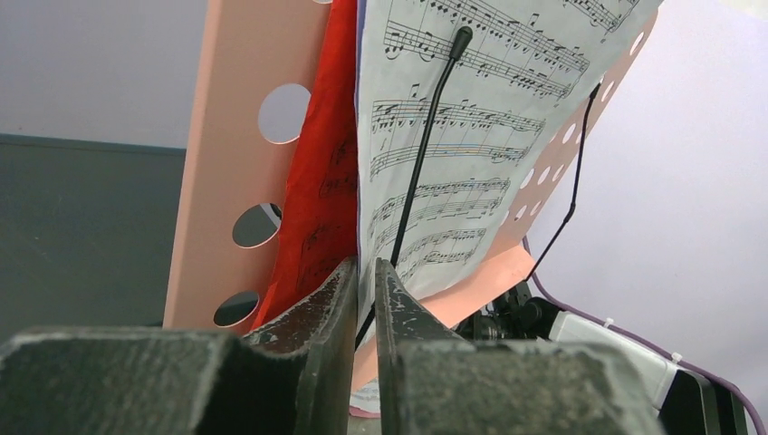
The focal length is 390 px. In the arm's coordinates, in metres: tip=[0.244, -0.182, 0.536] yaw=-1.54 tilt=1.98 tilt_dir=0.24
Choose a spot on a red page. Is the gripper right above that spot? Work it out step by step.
Red page: at (318, 227)
Going straight down, the gripper lands: below the image
Error right in the image: about -0.023 m
Error up in the image: about 0.014 m
Image right, in the arm's axes = (cos(yaw), sin(yaw)) = (cos(-1.54), sin(-1.54)) = (0.031, -1.000)
Image up, in the arm's axes = (-sin(yaw), cos(yaw)) = (1.000, 0.031)
Move = error right * image right + error up * image up = -0.023 * (0.031, -1.000) + 0.014 * (1.000, 0.031) = (0.013, 0.023) m
Target = tip + move = (0.244, -0.182) + (0.013, 0.023) = (0.257, -0.159) m
Distance to move = sqrt(0.013^2 + 0.023^2) = 0.026 m
Lined up (within 0.02 m)? 0.026 >= 0.02, so no
